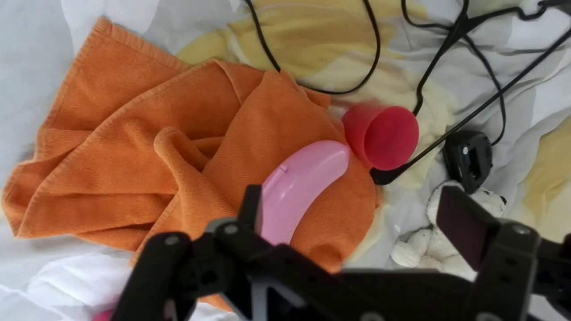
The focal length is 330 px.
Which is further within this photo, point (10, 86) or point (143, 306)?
point (10, 86)

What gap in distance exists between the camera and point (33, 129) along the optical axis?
0.34 m

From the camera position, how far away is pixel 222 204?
33.3 centimetres

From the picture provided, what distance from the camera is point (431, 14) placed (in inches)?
16.26

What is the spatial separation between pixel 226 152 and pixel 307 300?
29.2cm

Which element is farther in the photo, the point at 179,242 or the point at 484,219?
the point at 484,219

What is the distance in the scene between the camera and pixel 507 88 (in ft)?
1.60

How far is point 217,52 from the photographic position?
37.6 cm

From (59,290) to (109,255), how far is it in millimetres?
73

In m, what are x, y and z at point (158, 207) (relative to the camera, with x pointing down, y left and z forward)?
(0.055, 0.156, 0.393)

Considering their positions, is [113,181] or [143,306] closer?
[143,306]

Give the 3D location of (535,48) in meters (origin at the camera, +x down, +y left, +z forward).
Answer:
(-0.165, -0.358, 0.475)

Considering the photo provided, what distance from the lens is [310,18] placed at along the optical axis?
15.11 inches

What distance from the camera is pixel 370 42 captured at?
1.364 feet

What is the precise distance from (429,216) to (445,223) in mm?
428

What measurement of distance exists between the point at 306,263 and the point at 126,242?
366 mm

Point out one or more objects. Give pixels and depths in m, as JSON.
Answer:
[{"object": "cup", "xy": [390, 138], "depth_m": 0.389}, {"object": "orange towel", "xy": [192, 156], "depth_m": 0.360}]

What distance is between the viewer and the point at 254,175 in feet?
1.14
